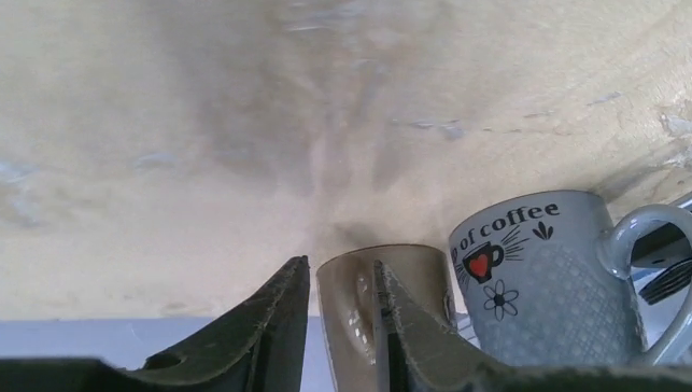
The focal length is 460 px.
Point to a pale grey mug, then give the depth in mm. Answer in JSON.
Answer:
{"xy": [548, 272], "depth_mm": 169}

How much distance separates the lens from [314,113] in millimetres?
123

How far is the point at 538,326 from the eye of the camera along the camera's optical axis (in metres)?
0.166

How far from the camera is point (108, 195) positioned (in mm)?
149

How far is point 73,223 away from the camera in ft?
0.531

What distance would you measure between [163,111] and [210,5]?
36 millimetres

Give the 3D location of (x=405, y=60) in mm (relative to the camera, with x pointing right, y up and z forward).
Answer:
(14, 32, 109)

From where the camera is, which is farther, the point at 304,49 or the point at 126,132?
the point at 126,132

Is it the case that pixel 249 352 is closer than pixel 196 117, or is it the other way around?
pixel 249 352

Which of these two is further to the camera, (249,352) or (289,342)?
(289,342)

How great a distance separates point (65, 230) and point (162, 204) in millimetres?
40

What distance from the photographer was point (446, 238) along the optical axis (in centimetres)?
20.9

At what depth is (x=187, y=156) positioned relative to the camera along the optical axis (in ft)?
0.443

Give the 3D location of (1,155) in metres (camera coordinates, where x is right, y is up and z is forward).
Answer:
(-0.092, 0.011, 0.127)

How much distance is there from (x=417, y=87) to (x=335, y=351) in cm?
13.1

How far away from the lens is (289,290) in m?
0.109

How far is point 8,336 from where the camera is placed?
27.4cm

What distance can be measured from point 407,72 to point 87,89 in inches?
2.96
